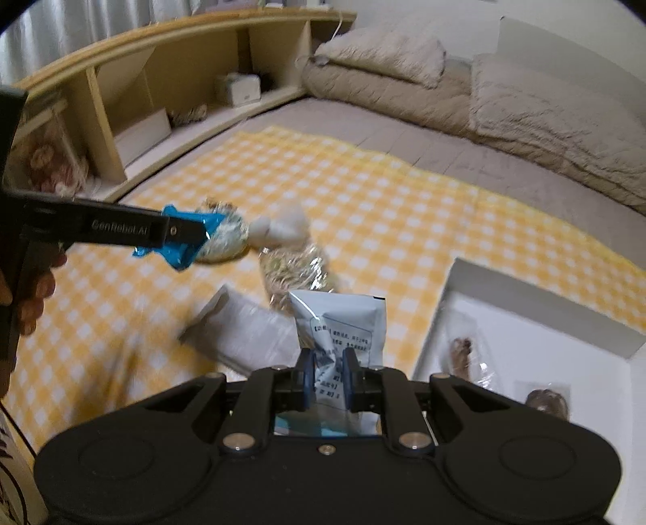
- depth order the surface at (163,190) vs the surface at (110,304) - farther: surface at (163,190)
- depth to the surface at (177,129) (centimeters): 63.1
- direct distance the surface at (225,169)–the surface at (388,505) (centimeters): 57.6
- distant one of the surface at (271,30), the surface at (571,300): surface at (271,30)
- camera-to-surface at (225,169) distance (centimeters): 51.6
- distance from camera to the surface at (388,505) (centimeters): 3.9
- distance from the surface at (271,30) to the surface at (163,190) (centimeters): 73.2
